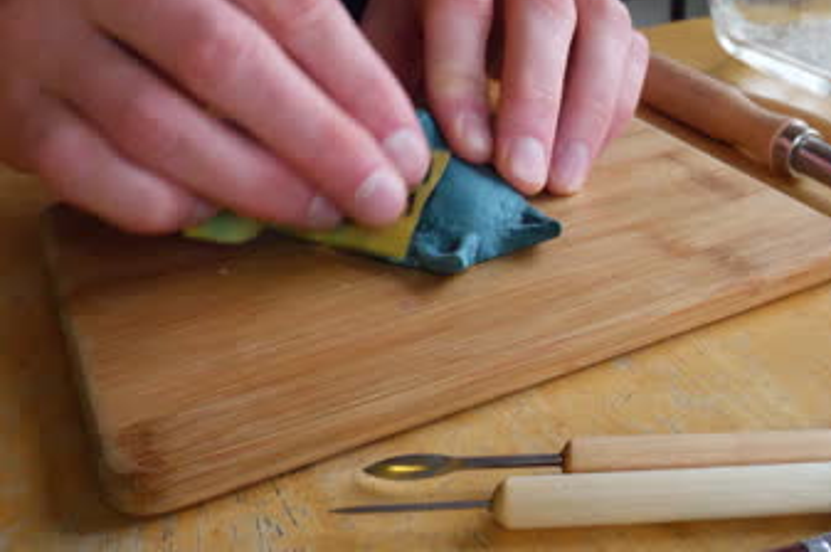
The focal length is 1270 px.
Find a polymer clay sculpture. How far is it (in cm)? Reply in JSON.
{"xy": [432, 220], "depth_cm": 39.4}
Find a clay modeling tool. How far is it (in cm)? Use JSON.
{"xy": [740, 494], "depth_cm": 30.4}
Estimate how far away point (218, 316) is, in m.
0.362
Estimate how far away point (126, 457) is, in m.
0.312
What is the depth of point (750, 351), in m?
0.372
